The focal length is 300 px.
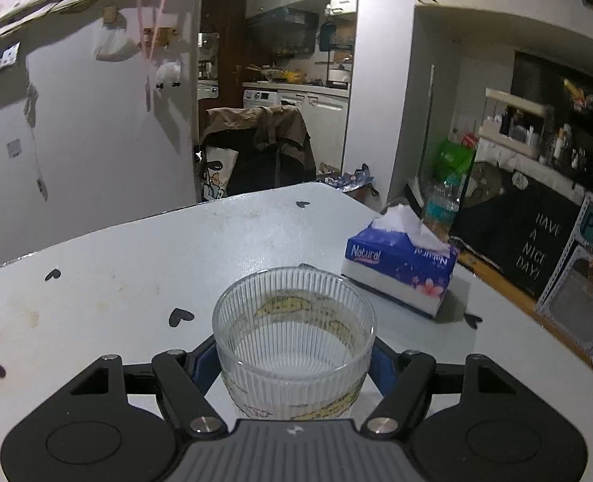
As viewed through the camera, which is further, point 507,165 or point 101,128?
point 507,165

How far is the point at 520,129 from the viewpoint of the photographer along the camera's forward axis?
102.7 centimetres

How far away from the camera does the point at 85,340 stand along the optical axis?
0.24m

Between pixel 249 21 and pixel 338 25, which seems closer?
pixel 338 25

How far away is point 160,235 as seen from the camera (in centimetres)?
41.6

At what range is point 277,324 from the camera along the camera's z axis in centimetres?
14.3

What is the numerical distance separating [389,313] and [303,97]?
7.199 feet

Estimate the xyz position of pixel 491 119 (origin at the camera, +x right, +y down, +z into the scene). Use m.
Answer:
(0.930, -0.610, 1.128)

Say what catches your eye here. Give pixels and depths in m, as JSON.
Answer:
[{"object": "cup", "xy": [294, 335], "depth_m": 0.145}]

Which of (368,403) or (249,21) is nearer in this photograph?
(368,403)

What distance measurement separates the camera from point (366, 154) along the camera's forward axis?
5.781ft

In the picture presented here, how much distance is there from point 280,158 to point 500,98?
109.7 cm

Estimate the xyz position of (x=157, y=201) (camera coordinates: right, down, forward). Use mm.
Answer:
(-529, -159, 1052)

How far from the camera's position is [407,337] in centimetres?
27.9

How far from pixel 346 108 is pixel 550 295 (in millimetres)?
1591

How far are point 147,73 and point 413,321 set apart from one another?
1.04 metres

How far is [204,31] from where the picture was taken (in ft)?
8.26

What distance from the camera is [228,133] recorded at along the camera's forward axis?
1.06 meters
